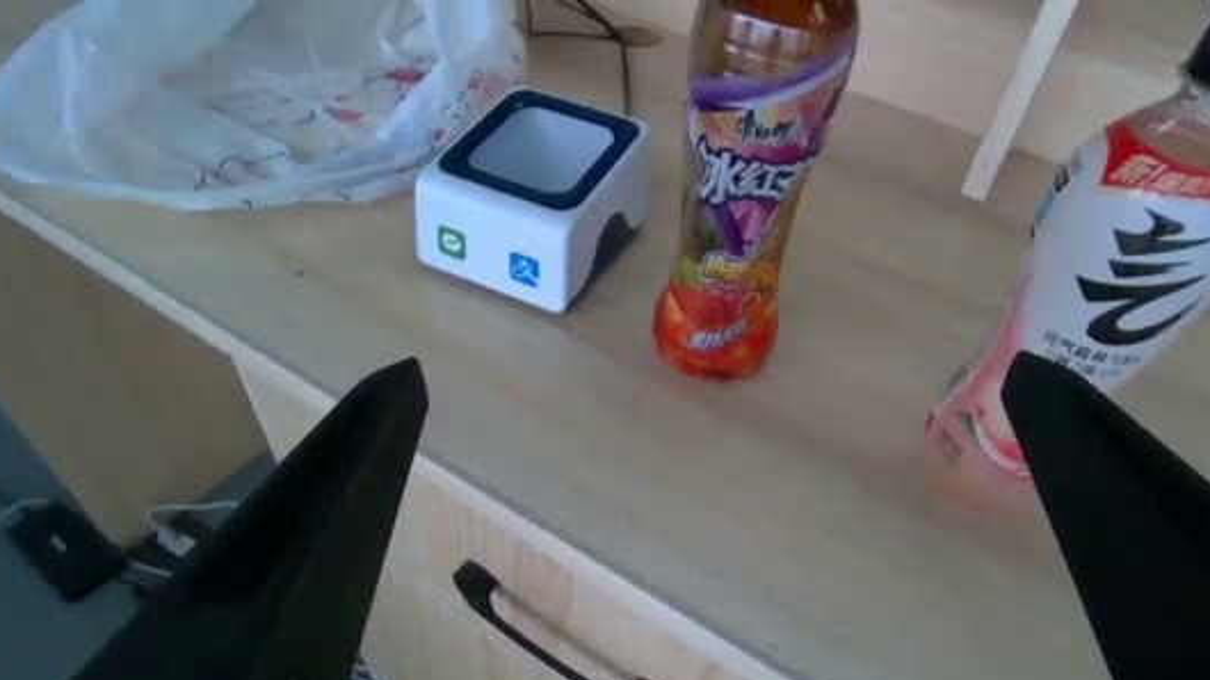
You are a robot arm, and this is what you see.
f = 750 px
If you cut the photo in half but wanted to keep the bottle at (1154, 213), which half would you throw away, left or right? left
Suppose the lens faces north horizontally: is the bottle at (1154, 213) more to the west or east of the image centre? east
